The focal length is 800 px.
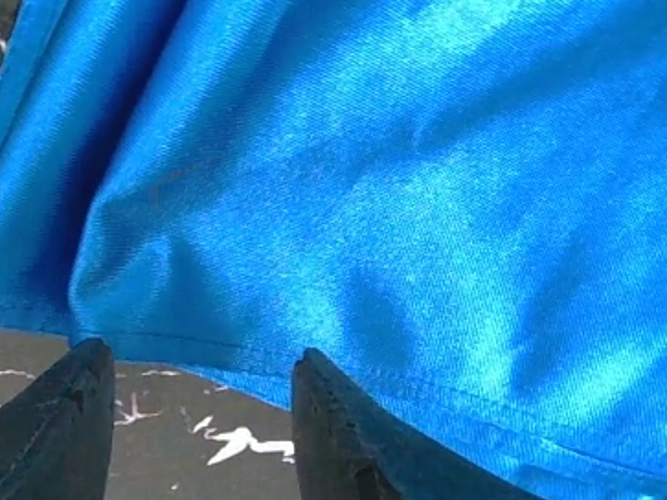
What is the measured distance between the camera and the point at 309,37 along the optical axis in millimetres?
149

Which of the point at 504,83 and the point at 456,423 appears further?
the point at 456,423

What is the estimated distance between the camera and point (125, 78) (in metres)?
0.138

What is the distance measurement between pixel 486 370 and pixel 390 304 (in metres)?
0.036

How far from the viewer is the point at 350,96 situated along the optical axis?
0.523ft

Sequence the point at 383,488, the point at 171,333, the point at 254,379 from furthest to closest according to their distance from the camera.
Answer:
the point at 254,379 > the point at 171,333 > the point at 383,488

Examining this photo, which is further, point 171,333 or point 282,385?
point 282,385

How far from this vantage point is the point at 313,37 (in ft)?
0.491

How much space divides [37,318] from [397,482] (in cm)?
9.7

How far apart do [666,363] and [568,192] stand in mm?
64

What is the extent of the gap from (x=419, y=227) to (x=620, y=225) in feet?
0.170

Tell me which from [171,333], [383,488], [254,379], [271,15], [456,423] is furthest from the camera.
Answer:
[456,423]

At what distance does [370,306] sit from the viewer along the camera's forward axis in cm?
18.8

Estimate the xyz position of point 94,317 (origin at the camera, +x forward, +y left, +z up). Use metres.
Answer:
(0.149, 0.046, -0.013)

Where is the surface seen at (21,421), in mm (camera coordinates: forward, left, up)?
(97, 40, -22)

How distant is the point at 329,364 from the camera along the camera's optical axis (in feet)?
0.431

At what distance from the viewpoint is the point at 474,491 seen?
0.082 m

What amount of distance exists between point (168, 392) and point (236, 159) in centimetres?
6.3

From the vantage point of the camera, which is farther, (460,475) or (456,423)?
(456,423)

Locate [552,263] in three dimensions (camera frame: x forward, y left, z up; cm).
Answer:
(19.9, -5.1, -0.3)

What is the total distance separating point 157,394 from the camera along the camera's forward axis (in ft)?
0.608

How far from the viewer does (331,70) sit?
155 millimetres

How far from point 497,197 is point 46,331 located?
10.3 centimetres
